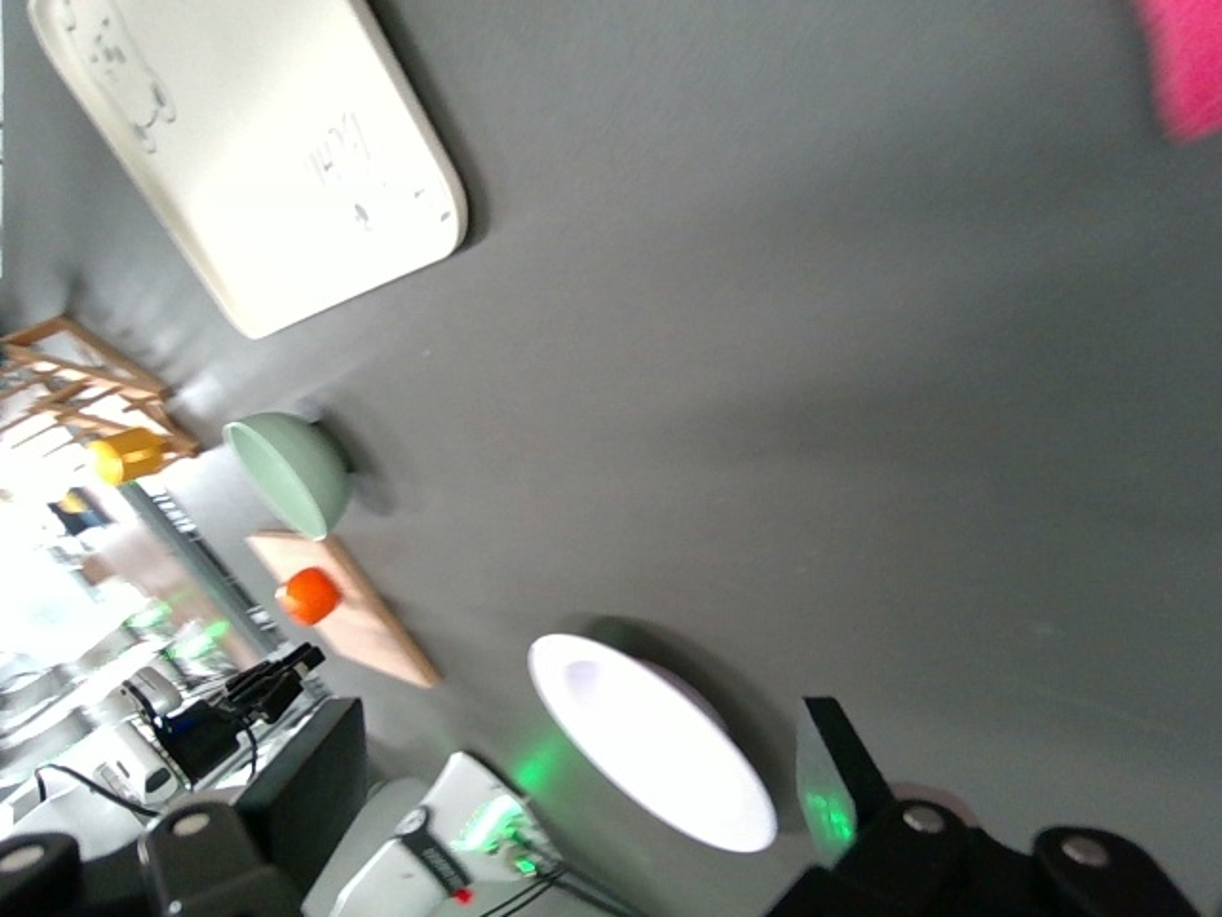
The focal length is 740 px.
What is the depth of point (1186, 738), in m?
0.29
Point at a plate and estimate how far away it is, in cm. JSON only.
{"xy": [650, 746], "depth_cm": 59.4}
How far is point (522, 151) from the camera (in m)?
0.33
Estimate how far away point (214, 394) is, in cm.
82.8
